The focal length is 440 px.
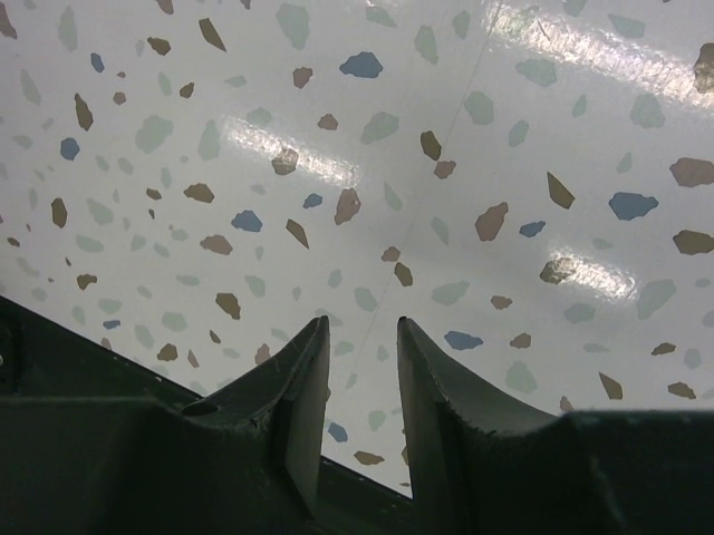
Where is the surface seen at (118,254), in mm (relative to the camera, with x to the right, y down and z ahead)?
(-158, -13, 279)

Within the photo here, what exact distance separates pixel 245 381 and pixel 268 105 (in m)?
0.168

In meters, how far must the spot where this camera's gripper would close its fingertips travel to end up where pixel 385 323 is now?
0.097

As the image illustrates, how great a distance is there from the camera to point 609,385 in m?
0.223

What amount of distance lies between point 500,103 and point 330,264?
4.56 inches

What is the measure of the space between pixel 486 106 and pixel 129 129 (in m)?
0.193

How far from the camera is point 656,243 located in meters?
0.193

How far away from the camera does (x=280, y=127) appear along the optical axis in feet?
0.722

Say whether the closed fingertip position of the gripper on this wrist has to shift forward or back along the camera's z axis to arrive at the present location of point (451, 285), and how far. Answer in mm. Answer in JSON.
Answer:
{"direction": "forward", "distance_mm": 77}

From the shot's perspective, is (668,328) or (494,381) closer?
(668,328)

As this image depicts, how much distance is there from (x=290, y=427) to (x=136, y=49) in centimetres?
23.4

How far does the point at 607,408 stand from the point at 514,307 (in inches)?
2.93

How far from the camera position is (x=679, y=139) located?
0.177 meters

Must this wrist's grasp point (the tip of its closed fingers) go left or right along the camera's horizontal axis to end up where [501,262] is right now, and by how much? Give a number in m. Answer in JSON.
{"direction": "right", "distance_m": 0.068}

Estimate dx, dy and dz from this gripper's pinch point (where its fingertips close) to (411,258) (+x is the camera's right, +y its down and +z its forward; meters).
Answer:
(0.025, -0.026, 0.077)

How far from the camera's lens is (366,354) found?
0.256 m

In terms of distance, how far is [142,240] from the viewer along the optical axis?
0.269 meters

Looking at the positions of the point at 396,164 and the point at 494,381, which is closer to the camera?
the point at 396,164

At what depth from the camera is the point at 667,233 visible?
0.625 feet

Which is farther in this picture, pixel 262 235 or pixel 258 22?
pixel 262 235

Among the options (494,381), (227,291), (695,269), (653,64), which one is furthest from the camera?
(227,291)

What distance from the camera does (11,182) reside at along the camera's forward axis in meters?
0.281

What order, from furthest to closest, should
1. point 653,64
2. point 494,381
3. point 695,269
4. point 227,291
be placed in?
1. point 227,291
2. point 494,381
3. point 695,269
4. point 653,64

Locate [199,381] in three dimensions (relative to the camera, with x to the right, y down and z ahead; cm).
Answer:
(-11.5, 7.4, 30.0)

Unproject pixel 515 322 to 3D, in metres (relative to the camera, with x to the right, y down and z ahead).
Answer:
(0.077, 0.025, 0.224)

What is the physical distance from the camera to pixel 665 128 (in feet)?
0.581

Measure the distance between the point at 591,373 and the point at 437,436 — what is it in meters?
0.189
